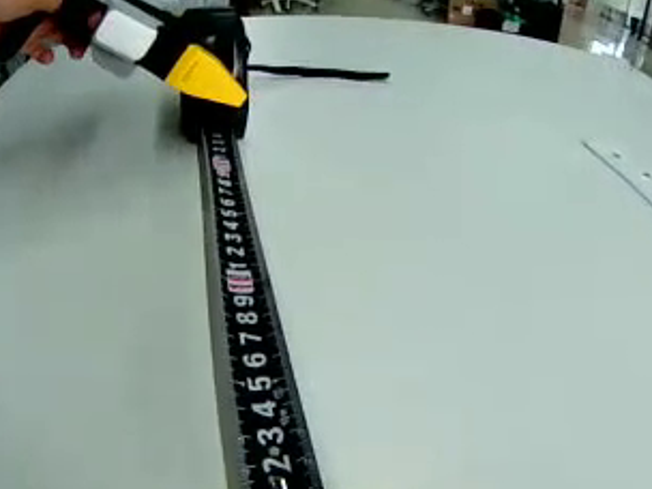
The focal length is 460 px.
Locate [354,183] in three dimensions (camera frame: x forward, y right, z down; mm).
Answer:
(263, 17, -36)

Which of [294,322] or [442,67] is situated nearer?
[294,322]

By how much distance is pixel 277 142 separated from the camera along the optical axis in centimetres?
29.8

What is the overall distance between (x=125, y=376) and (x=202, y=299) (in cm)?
4.8

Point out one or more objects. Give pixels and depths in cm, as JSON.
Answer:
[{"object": "blade", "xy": [249, 329], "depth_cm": 16.1}]

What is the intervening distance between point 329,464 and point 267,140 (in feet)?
0.723

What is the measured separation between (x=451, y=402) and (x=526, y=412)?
0.031 m

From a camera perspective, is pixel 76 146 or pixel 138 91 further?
pixel 138 91

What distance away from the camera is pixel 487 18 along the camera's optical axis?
427.3 cm

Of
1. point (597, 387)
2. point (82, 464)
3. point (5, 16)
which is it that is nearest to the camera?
point (82, 464)

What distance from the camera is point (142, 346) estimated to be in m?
0.164

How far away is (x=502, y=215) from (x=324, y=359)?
0.485 feet

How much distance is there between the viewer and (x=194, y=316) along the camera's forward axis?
0.178m

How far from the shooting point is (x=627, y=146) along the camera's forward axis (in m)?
0.383

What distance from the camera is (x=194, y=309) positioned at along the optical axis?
0.592 feet

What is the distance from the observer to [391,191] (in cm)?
26.0

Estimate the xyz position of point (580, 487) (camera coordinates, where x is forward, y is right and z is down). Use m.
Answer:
(0.128, 0.094, 0.085)

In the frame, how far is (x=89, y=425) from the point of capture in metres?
0.134
